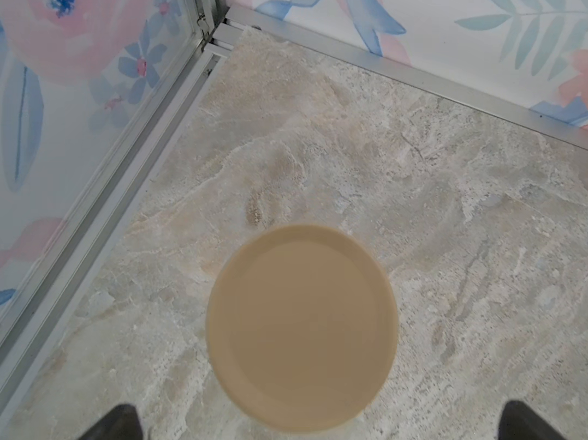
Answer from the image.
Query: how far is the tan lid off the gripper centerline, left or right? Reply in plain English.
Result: Something like 7 mm left.
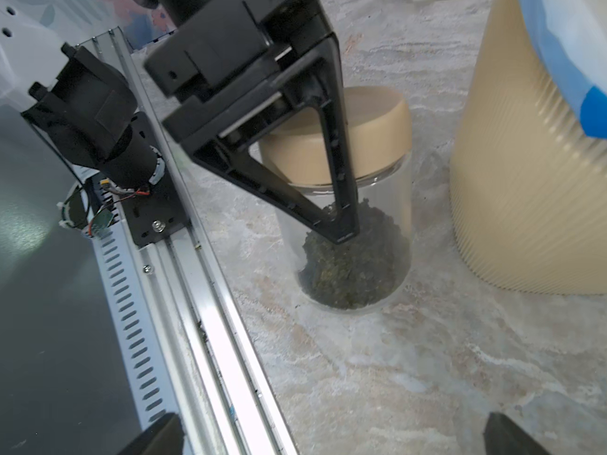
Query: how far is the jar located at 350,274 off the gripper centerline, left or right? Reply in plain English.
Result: Something like 6 mm right.
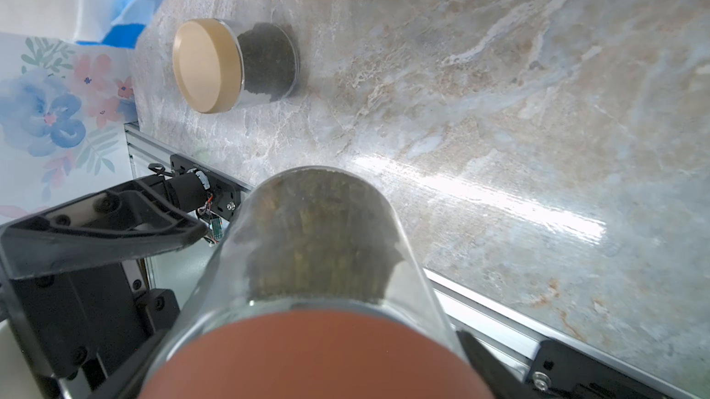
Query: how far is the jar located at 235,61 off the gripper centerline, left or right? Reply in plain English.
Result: Something like 79 mm left.
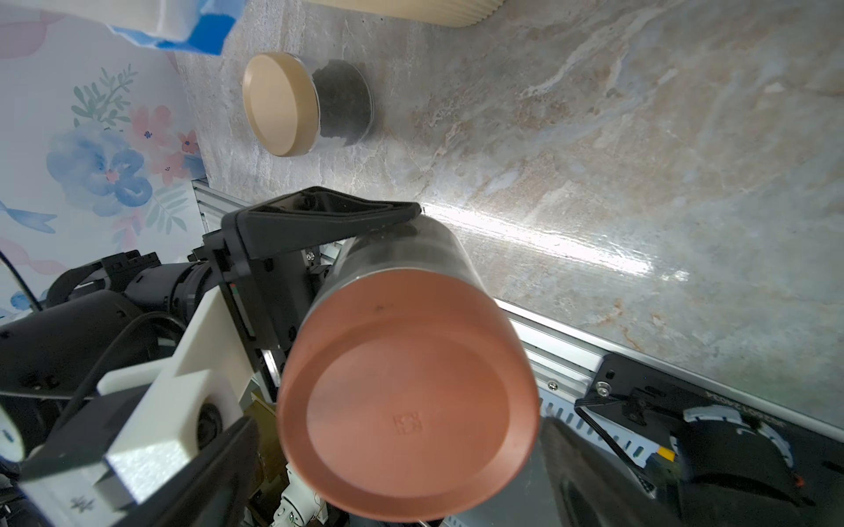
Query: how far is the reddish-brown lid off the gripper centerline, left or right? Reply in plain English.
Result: Something like 1 mm right.
